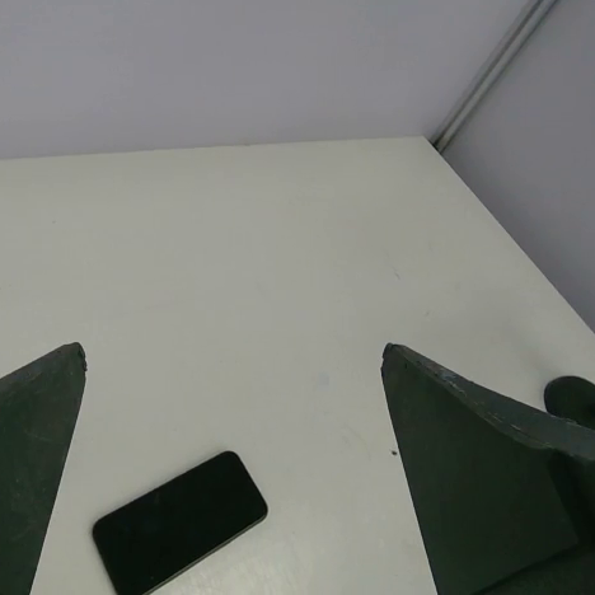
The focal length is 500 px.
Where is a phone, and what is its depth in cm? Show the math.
Pixel: (160, 534)
Edge pixels: (104, 566), (254, 485)
Span in the image = sqrt((254 - 104)^2 + (566 - 485)^2) = 170 px
Actual span: about 14.5 cm
Depth = focal length * actual span / span in the image = 500 * 14.5 / 170 = 42.6 cm
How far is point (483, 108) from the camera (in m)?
0.906
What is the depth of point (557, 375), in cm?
68.0
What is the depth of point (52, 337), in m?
0.501
